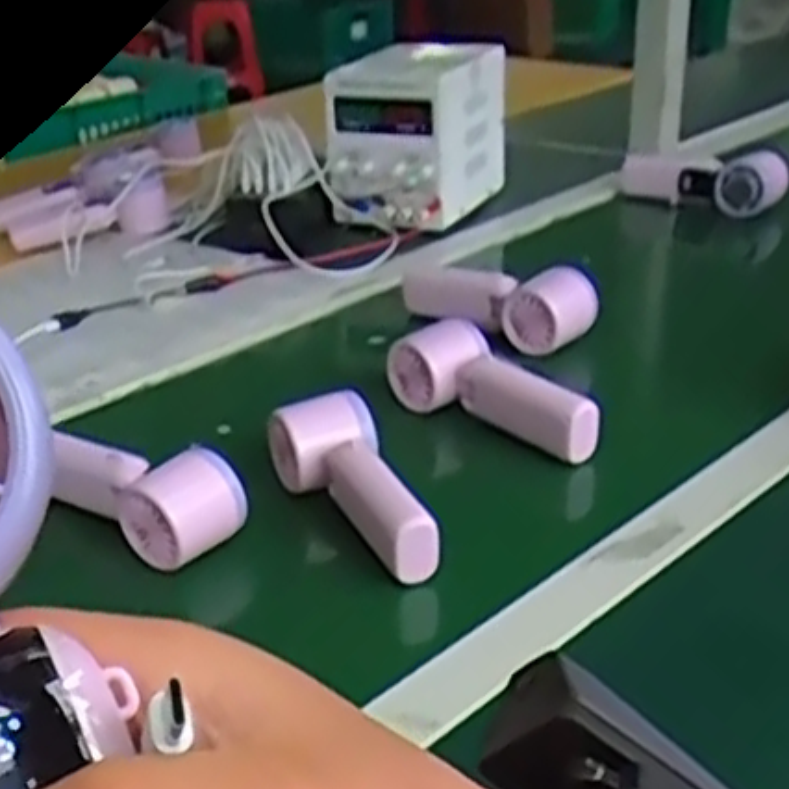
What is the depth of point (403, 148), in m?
1.191
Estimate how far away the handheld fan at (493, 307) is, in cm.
96.8
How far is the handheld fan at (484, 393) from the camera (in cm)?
80.8
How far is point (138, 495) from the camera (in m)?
0.682
